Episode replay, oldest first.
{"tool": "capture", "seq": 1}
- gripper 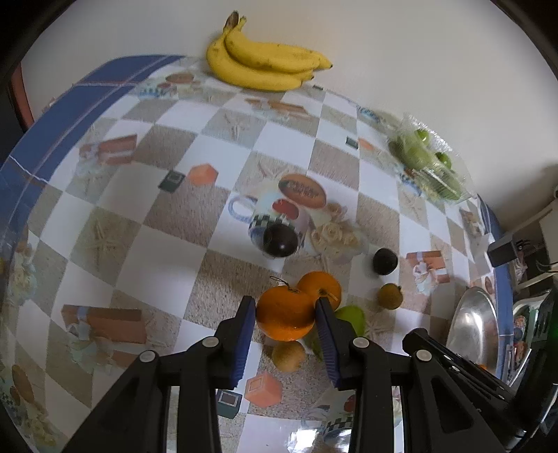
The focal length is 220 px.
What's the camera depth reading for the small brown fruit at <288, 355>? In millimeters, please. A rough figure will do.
139
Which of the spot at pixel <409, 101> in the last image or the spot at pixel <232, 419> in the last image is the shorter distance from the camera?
spot at pixel <232, 419> in the last image
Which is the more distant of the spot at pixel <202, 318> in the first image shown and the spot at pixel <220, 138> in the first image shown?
spot at pixel <220, 138> in the first image shown
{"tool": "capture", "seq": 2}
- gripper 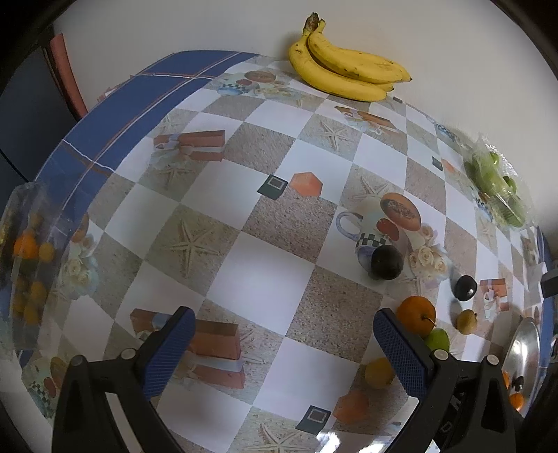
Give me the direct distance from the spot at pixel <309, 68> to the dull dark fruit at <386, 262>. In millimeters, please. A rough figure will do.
296
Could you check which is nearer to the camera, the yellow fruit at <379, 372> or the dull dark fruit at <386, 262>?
yellow fruit
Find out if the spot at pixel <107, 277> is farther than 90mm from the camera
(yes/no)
Yes.
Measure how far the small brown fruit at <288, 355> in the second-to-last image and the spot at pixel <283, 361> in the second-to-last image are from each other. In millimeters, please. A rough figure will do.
6
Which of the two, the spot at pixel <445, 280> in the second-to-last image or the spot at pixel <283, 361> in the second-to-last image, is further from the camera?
spot at pixel <445, 280> in the second-to-last image
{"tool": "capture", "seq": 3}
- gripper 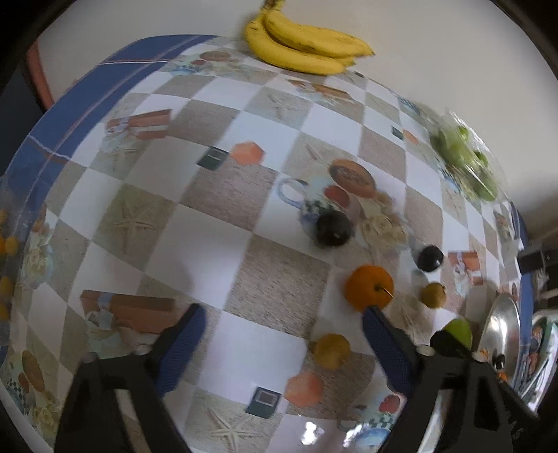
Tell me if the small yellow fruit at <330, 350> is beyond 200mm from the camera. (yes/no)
No.
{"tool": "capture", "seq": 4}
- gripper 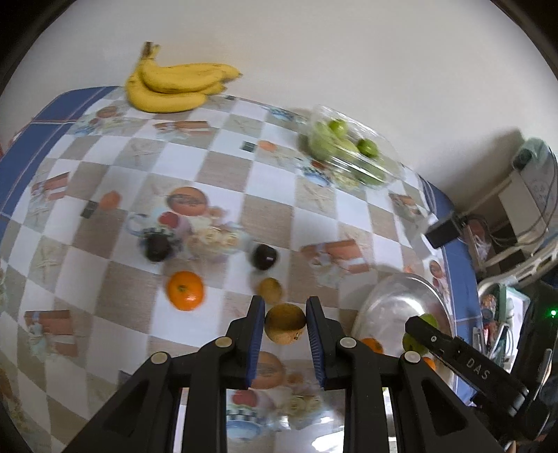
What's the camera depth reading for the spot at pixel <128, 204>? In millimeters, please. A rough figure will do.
202
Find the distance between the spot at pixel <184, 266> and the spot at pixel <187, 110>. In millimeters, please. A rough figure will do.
290
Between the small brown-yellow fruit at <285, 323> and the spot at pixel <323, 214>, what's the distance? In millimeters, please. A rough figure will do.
204
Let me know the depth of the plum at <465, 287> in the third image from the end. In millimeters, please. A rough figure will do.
158
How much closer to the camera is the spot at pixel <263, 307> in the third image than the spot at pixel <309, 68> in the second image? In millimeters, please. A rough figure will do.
94
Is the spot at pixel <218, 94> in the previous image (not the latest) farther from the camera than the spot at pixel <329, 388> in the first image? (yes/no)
Yes.
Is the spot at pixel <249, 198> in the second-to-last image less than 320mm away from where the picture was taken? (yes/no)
Yes.
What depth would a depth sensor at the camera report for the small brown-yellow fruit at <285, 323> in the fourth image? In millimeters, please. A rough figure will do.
114
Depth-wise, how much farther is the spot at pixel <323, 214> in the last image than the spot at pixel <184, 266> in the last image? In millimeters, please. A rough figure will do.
89
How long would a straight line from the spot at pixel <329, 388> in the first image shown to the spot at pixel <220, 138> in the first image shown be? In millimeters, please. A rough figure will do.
277
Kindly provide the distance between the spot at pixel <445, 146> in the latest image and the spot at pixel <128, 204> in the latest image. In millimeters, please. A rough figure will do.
665
